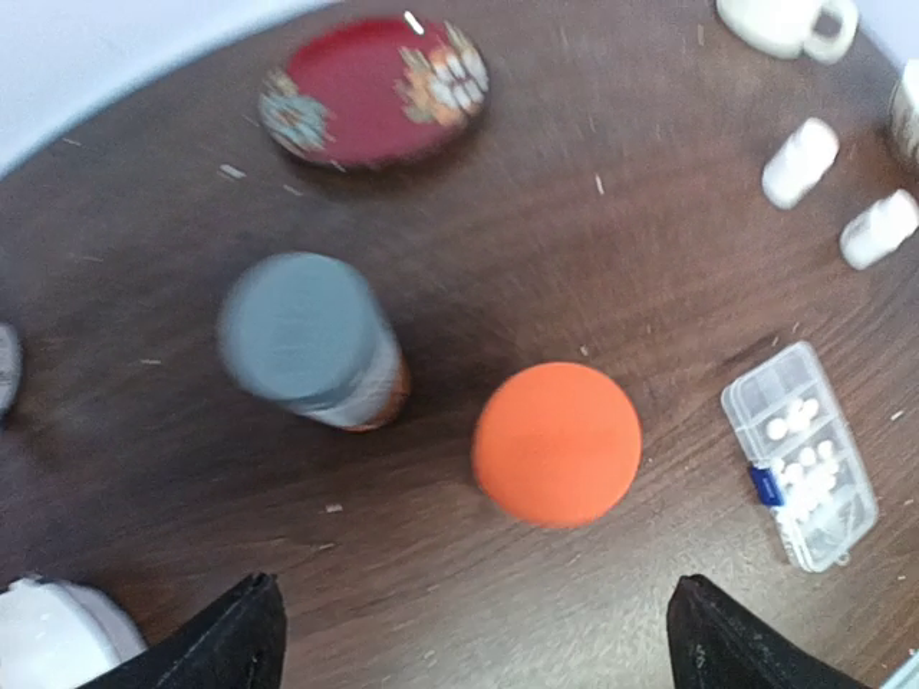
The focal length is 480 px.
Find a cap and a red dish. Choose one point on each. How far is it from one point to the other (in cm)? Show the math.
Cap: pixel (556, 445), depth ~ 15.1 cm
Red dish: pixel (375, 94), depth ~ 31.9 cm
Offset in the image plane ~ 24.6 cm
Depth offset = 31.9 - 15.1 = 16.8 cm
Distance = sqrt(offset in the image plane**2 + depth offset**2) = sqrt(24.6**2 + 16.8**2) = 29.8 cm
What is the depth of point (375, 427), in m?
0.254
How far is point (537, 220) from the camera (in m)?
0.298
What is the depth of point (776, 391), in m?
0.256
